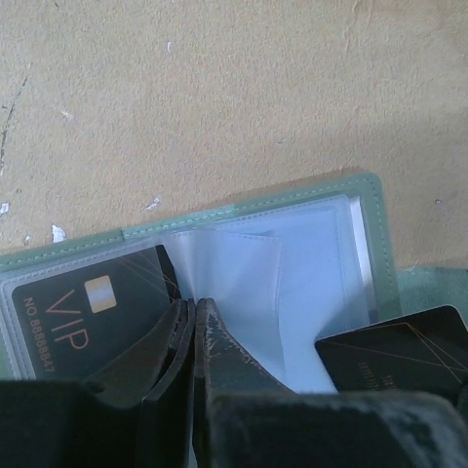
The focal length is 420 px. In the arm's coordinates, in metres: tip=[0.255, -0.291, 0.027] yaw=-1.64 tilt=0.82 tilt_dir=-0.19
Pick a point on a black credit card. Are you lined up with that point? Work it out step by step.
Black credit card: at (89, 309)
Where the gripper would land, going straight down: (192, 301)
Error right in the picture ≈ -0.036 m
Error up in the picture ≈ 0.002 m
Picture right, in the arm's axes = (cos(yaw), sin(yaw)) = (cos(-1.64), sin(-1.64)) = (-0.069, -0.998)
Picture up, in the arm's axes = (-sin(yaw), cos(yaw)) = (0.998, -0.069)
Move = error right · picture right + error up · picture up = -0.036 · (-0.069, -0.998) + 0.002 · (0.998, -0.069) = (0.004, 0.036) m
Target = tip + move = (0.255, -0.291) + (0.004, 0.036) = (0.259, -0.255) m
Distance to move = √(0.004² + 0.036²) = 0.036 m
Lined up (within 0.02 m)? 0.036 ≥ 0.02, so no
